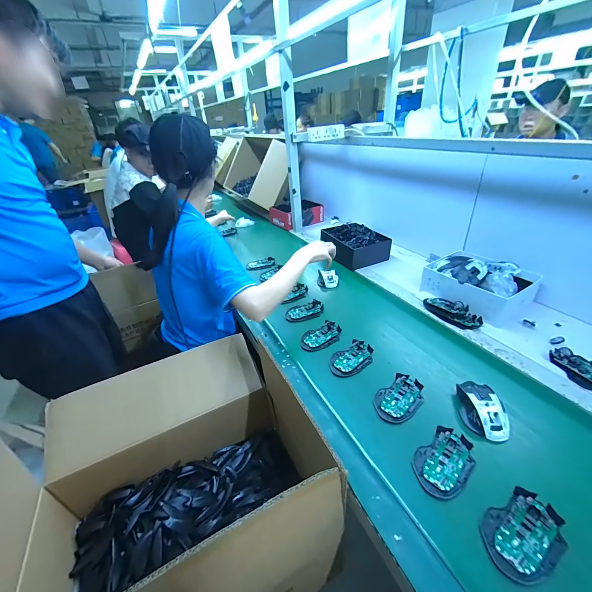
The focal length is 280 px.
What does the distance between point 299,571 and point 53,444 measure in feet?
1.853

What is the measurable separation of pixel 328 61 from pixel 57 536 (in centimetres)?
218.4

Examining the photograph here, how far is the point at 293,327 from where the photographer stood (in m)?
0.773

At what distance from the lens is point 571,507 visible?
39.1 cm

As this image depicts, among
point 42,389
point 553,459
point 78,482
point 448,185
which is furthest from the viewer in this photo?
point 448,185

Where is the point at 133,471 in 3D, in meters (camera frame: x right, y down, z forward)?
(-0.398, 0.430, 0.694)

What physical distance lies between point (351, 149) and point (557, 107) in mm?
1144

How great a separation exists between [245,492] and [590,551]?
608 millimetres

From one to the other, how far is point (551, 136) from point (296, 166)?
1454 mm

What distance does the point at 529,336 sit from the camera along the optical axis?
2.215ft

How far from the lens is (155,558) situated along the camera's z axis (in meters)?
0.562

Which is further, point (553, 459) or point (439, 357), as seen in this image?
point (439, 357)

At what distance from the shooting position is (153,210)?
151.8 centimetres

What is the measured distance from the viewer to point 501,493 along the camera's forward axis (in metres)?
0.413

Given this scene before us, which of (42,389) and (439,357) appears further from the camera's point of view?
(42,389)

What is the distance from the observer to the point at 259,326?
766 mm

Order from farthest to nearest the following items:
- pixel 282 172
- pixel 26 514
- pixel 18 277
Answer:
1. pixel 282 172
2. pixel 18 277
3. pixel 26 514

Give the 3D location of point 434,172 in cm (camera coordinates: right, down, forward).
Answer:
(50.8, -45.6, 104.0)

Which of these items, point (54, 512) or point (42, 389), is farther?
point (42, 389)

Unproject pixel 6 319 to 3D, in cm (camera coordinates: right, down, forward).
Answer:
(-69.9, 5.8, 68.3)

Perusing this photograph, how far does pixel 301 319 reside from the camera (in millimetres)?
805

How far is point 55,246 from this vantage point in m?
0.790

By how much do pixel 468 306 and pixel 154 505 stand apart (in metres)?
0.902
